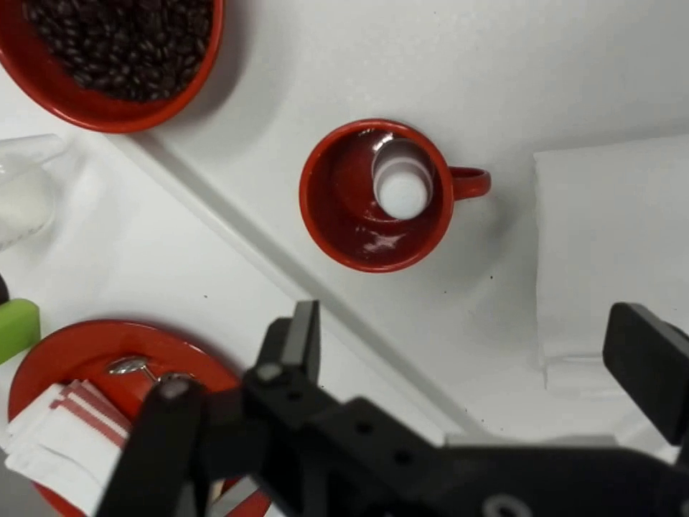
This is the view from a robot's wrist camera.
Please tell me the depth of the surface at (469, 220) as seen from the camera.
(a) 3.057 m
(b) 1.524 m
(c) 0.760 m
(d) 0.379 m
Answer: (d) 0.379 m
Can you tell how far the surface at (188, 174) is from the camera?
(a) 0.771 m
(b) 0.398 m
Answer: (b) 0.398 m
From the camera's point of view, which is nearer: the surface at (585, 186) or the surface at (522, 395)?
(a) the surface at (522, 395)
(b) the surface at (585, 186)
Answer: (b) the surface at (585, 186)
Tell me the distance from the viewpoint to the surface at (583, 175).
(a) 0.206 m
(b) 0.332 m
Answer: (b) 0.332 m
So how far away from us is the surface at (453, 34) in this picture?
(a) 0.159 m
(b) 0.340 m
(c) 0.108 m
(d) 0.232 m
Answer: (b) 0.340 m
